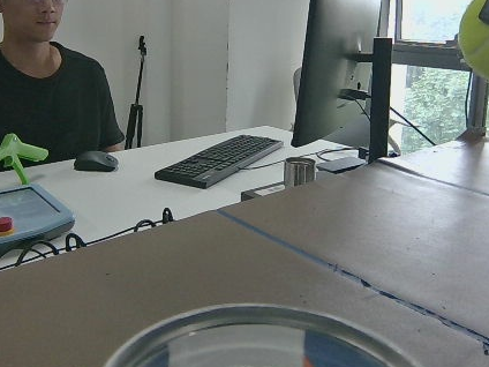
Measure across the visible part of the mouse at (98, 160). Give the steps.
Actual size ≈ 10.2 cm
Opposite edges: (75, 159), (118, 161)
Size in the image = sqrt((118 - 75)^2 + (161 - 159)^2) = 43 px
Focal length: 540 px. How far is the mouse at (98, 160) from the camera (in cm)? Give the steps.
Distance from the camera = focal length * actual size / size in the image = 540 * 10.2 / 43 = 128.1 cm
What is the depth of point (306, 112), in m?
1.014
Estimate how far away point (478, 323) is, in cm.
51.2
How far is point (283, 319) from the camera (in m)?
0.515
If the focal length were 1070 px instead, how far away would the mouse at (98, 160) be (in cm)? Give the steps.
Distance from the camera = focal length * actual size / size in the image = 1070 * 10.2 / 43 = 253.8 cm
